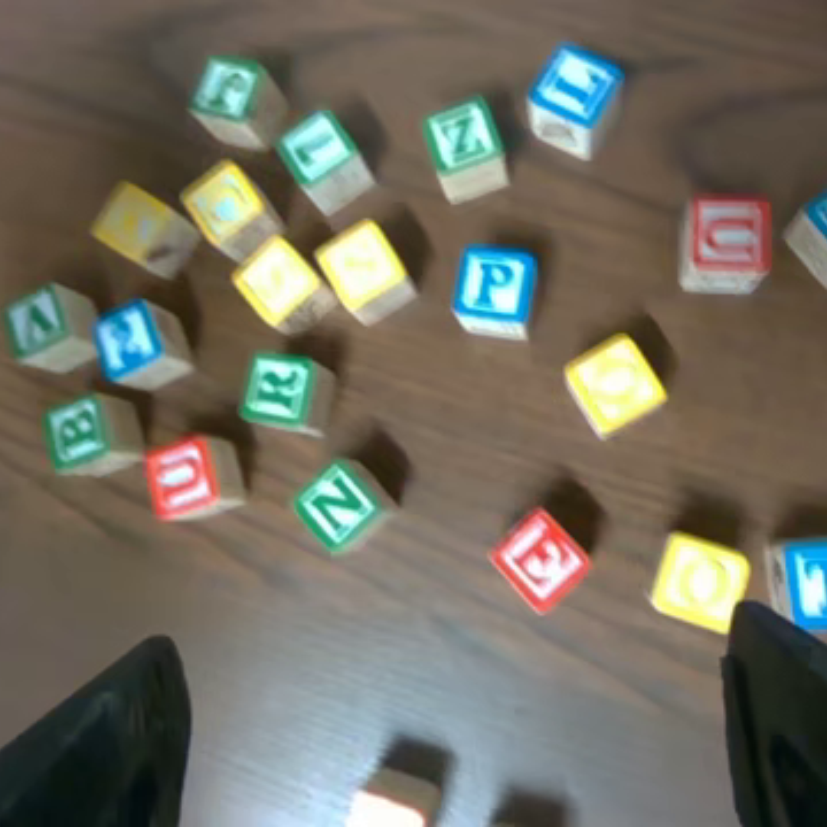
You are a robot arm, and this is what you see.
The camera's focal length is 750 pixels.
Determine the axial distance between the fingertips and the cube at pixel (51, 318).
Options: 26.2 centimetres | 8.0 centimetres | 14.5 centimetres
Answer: 26.2 centimetres
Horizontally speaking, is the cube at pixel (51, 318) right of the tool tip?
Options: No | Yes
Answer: No
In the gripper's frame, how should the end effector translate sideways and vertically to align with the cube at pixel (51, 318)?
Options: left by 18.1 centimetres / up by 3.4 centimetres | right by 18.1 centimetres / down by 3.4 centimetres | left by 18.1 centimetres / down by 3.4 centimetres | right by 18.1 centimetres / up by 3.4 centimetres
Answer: left by 18.1 centimetres / down by 3.4 centimetres
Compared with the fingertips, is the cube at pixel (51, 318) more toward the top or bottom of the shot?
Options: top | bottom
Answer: top
